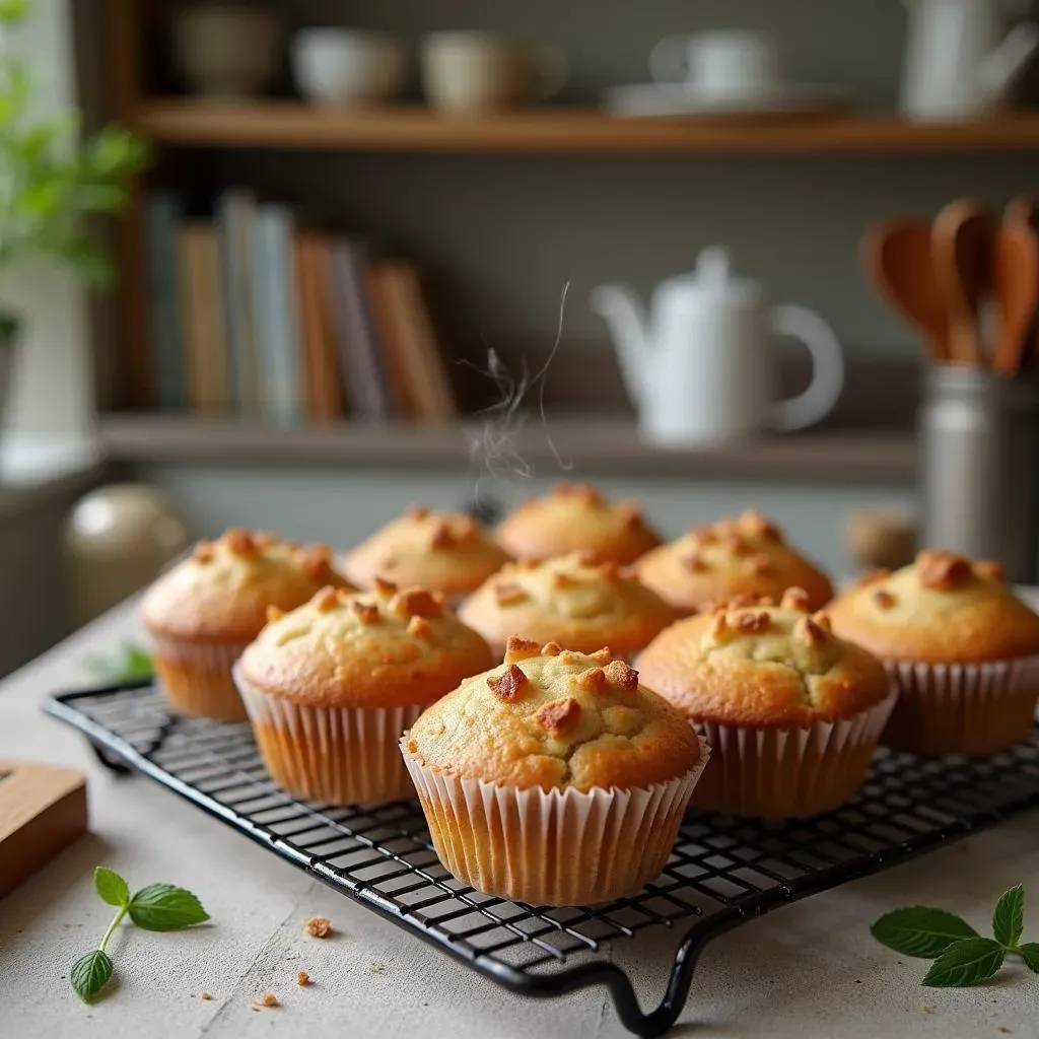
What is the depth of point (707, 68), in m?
1.14
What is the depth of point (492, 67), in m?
1.20
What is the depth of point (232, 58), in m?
1.26
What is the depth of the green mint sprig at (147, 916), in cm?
58.7
